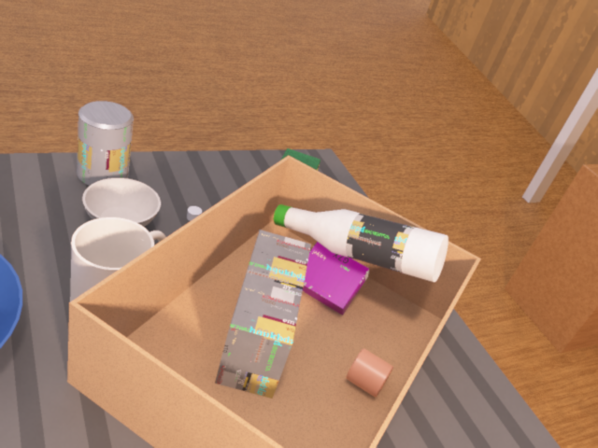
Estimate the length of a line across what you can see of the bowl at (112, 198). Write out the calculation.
Actual span: about 10.2 cm
Opposite edges: (83, 195), (159, 205)
Span in pixels = sqrt((159 - 83)^2 + (205 - 195)^2) = 77 px
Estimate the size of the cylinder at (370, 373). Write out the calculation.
Actual span: about 4.2 cm
Opposite edges: (353, 362), (384, 382)
Span in pixels = sqrt((384 - 353)^2 + (382 - 362)^2) = 37 px
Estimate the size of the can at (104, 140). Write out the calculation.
Actual span: about 11.1 cm
Opposite edges: (102, 179), (106, 102)
Span in pixels = sqrt((106 - 102)^2 + (179 - 102)^2) = 77 px
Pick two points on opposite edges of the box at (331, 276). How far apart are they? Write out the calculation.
Actual span: about 6.9 cm
Opposite edges: (317, 300), (343, 256)
Span in pixels = sqrt((343 - 317)^2 + (300 - 256)^2) = 51 px
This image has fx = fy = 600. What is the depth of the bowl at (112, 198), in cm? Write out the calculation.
Distance from the camera = focal length * actual span / span in pixels = 600 * 10.2 / 77 = 79.5 cm
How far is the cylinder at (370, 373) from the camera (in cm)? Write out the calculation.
Distance from the camera = focal length * actual span / span in pixels = 600 * 4.2 / 37 = 68.1 cm
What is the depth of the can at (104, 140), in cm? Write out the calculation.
Distance from the camera = focal length * actual span / span in pixels = 600 * 11.1 / 77 = 86.5 cm
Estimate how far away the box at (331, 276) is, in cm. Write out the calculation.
Distance from the camera = focal length * actual span / span in pixels = 600 * 6.9 / 51 = 81.2 cm
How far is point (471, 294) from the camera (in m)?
2.439
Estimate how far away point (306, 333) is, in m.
0.758
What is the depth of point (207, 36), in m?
3.833
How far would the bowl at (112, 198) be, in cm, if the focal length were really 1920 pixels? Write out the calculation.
Distance from the camera = focal length * actual span / span in pixels = 1920 * 10.2 / 77 = 254.3 cm
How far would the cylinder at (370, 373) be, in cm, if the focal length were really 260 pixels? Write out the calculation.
Distance from the camera = focal length * actual span / span in pixels = 260 * 4.2 / 37 = 29.5 cm
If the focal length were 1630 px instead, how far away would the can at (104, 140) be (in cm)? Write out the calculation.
Distance from the camera = focal length * actual span / span in pixels = 1630 * 11.1 / 77 = 235.0 cm
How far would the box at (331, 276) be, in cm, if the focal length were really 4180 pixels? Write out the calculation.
Distance from the camera = focal length * actual span / span in pixels = 4180 * 6.9 / 51 = 565.5 cm
